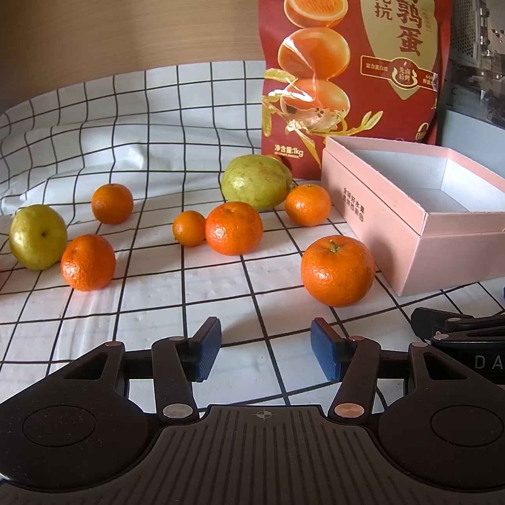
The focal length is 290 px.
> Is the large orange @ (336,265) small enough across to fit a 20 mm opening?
no
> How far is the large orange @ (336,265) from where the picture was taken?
167 mm
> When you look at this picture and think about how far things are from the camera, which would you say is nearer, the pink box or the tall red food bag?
the pink box
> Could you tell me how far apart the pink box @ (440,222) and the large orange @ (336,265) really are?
74 mm
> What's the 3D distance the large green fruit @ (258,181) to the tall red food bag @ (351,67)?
190 mm
